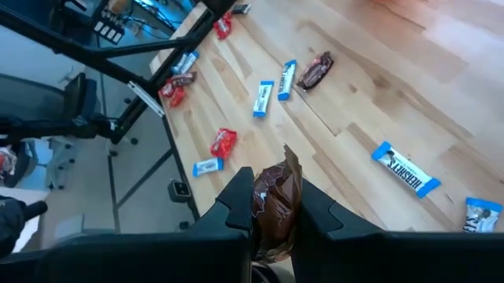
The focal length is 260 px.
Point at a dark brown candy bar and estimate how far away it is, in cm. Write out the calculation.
Position in the image: (316, 71)
Edge pixels: (302, 87), (330, 54)
Span in pixels = √((330 − 302)² + (87 − 54)²) = 43 px
True span ≈ 8.5 cm
Depth = focal length × true span ÷ span in pixels = 260 × 8.5 ÷ 43 = 51.4 cm
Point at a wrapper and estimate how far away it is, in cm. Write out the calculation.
Position in the image: (279, 181)
Edge pixels: (272, 261), (279, 163)
Span in pixels = √((279 − 272)² + (261 − 163)²) = 98 px
True span ≈ 3.4 cm
Depth = focal length × true span ÷ span in pixels = 260 × 3.4 ÷ 98 = 9.0 cm
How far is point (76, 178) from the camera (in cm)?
332.6
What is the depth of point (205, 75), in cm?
76.8
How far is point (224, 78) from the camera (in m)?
0.713
